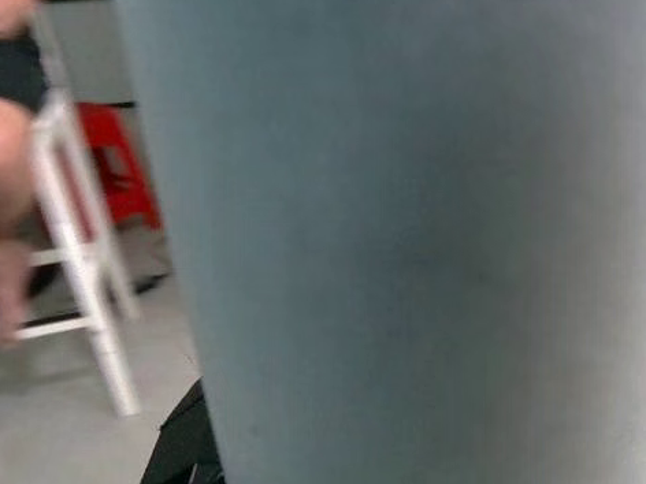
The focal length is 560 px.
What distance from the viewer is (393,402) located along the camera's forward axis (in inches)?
2.37

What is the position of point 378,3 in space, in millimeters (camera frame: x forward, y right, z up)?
(46, 5, 20)

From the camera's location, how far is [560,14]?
44 millimetres

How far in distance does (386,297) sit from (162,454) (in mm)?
39

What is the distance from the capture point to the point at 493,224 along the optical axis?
5.0cm

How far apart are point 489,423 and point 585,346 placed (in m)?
0.013

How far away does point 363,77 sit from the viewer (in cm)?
4.9

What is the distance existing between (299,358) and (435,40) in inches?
1.35

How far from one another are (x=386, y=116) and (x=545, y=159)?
1.5cm

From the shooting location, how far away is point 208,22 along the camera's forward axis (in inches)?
1.94

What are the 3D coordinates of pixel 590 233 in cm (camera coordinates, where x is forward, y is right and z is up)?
(5.0, 2.5, 0.1)

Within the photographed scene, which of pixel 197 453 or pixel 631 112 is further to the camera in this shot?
pixel 197 453

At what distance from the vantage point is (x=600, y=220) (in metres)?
0.049

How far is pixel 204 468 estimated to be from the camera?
65 millimetres

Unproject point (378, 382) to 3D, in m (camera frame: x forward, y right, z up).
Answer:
(0.059, 0.006, -0.015)

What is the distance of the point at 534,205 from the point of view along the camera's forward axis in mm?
47

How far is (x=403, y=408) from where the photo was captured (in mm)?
61
